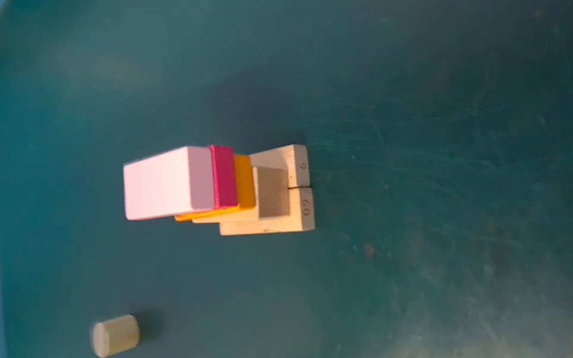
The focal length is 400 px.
- Which is closer to the camera if you compare the point at (385,357) and the point at (98,329)?
- the point at (385,357)
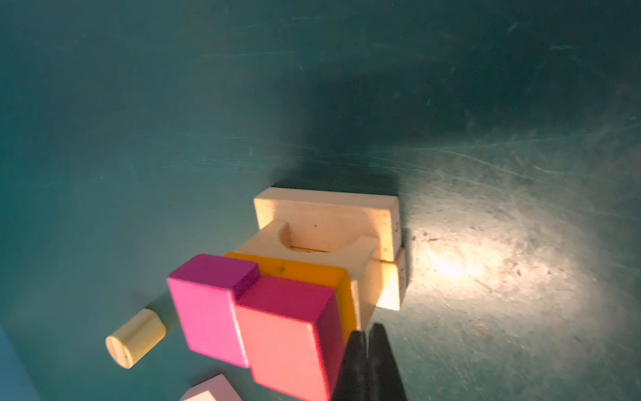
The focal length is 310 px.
- Which is closer to the camera if you compare the point at (147,317) and the point at (277,140)?
- the point at (277,140)
